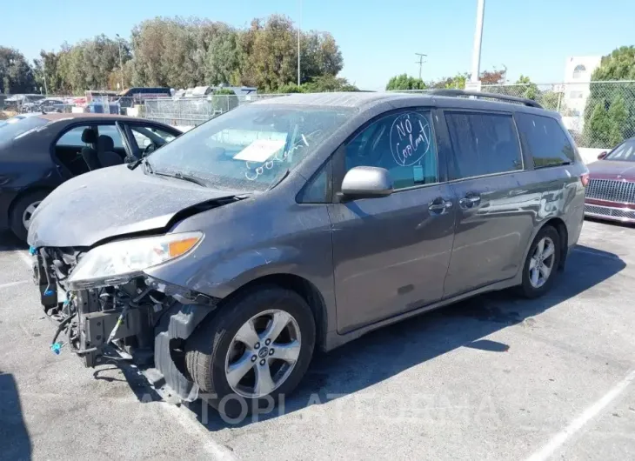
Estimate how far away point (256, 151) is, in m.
3.434
